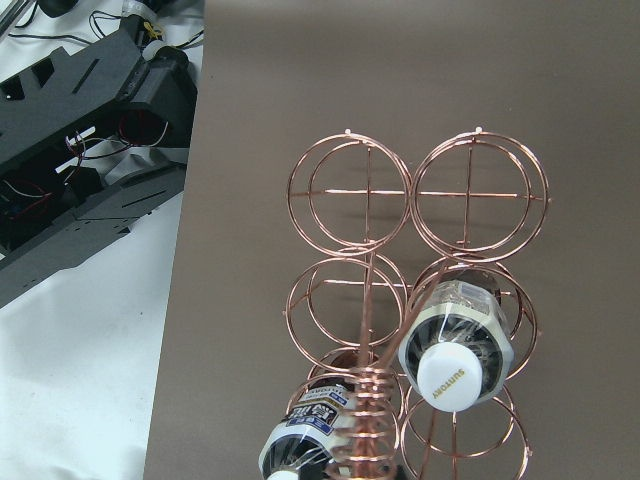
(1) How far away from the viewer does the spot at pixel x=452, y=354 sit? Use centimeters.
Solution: Measured from the camera, the spot at pixel x=452, y=354 is 25.3cm away.
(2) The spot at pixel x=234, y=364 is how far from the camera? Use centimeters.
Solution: The depth of the spot at pixel x=234, y=364 is 50.1cm.
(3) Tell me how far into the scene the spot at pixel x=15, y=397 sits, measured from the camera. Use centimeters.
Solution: The spot at pixel x=15, y=397 lies at roughly 70.2cm from the camera.
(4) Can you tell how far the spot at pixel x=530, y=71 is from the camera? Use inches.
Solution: Seen from the camera, the spot at pixel x=530, y=71 lies at a depth of 17.0in.
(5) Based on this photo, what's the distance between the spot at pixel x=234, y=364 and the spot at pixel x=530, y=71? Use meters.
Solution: The 3D distance between the spot at pixel x=234, y=364 and the spot at pixel x=530, y=71 comes to 0.414m.
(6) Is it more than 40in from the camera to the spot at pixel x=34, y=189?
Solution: No
